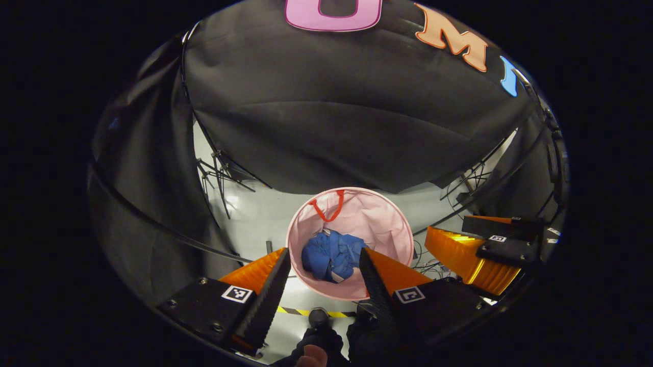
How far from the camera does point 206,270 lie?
1.581ft

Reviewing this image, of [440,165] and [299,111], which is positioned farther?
[440,165]

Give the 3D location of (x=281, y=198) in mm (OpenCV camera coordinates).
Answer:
(-298, 89, 1046)

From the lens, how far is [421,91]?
367 mm

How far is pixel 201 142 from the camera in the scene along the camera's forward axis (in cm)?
103.8

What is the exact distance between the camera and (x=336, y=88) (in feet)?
1.308

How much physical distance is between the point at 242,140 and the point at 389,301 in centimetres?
72.2

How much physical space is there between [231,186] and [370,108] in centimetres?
103.3

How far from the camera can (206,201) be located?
66.4 centimetres

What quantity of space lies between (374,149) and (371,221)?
0.326m

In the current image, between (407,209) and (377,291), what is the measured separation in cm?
103.6

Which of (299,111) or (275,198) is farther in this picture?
(275,198)

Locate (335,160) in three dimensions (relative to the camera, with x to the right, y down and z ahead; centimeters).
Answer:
(4.2, -13.0, 70.9)

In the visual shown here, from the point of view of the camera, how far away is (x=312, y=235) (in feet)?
2.048

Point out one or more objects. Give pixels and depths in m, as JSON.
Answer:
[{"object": "pink laundry hamper", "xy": [387, 224], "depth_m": 0.488}]

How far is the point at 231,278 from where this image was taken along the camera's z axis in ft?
0.270

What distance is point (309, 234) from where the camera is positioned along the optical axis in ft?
1.952

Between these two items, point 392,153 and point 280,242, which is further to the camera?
point 280,242
